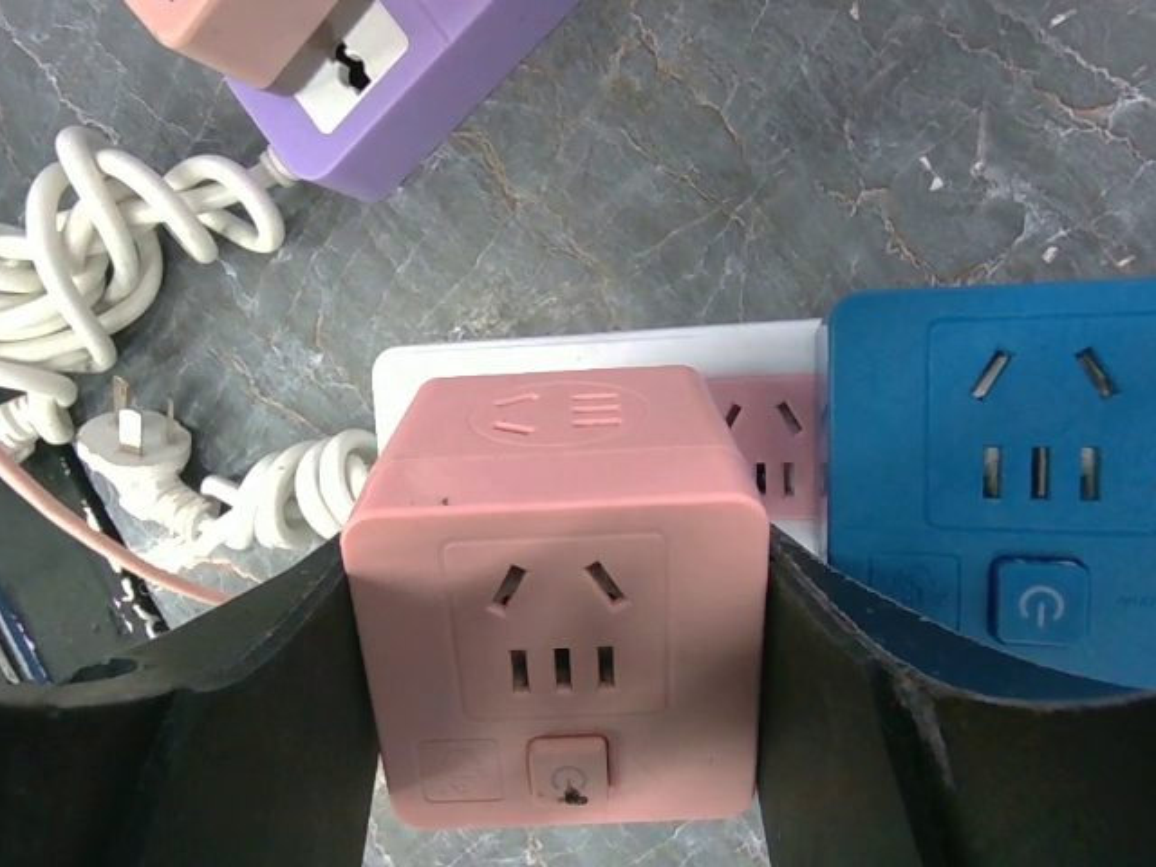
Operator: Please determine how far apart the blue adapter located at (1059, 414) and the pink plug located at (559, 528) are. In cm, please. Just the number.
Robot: 7.3
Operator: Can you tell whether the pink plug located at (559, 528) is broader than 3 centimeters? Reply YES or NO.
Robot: YES
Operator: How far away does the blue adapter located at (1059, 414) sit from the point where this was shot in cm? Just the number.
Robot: 11.1
